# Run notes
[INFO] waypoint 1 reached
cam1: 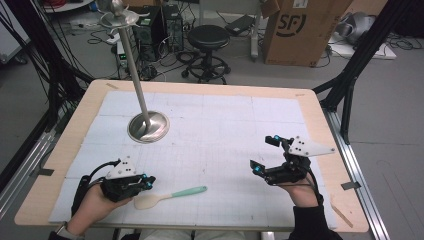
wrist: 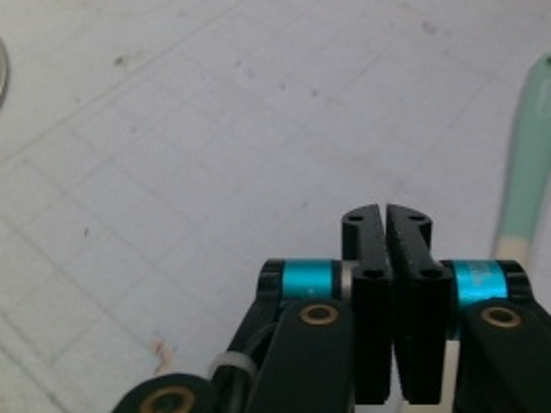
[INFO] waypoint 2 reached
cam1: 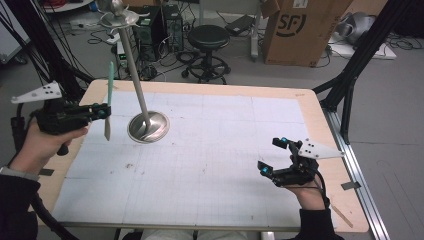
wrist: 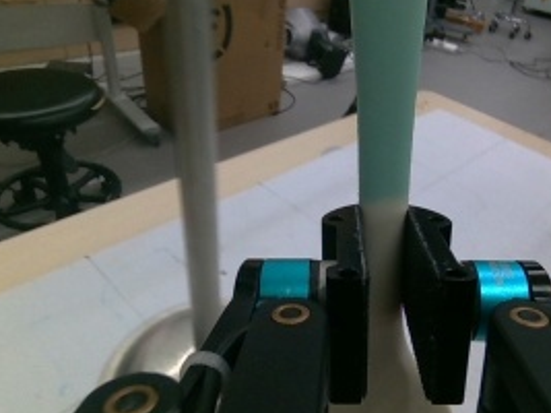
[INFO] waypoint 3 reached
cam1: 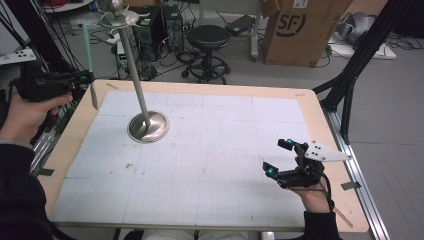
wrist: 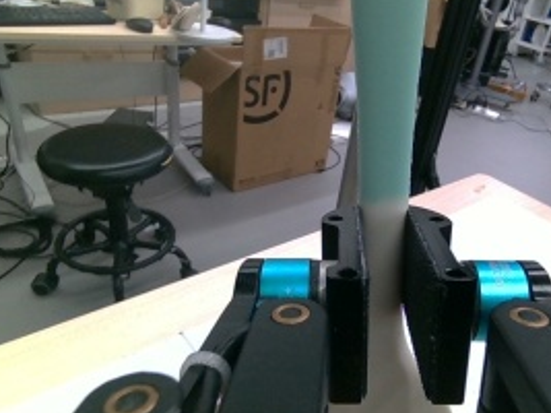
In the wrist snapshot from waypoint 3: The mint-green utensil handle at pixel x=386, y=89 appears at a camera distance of 8.2 centimeters.
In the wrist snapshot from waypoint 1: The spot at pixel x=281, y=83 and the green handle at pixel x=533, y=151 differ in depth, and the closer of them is the green handle at pixel x=533, y=151.
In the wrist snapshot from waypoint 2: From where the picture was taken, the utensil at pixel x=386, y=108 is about 8.4 centimeters away.
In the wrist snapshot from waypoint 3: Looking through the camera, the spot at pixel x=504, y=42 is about 400.0 centimeters away.
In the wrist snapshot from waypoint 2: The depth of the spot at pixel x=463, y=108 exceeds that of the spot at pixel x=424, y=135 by 13.5 centimeters.
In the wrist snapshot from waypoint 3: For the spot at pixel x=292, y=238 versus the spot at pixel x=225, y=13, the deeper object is the spot at pixel x=225, y=13.
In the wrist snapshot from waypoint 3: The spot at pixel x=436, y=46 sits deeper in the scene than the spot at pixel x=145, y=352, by 104.2 centimeters.
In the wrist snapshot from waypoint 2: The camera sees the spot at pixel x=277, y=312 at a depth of 6.9 centimeters.
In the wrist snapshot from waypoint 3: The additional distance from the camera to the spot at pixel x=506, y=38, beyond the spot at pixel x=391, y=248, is 388.6 centimeters.
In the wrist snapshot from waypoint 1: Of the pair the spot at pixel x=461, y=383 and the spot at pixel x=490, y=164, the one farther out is the spot at pixel x=490, y=164.
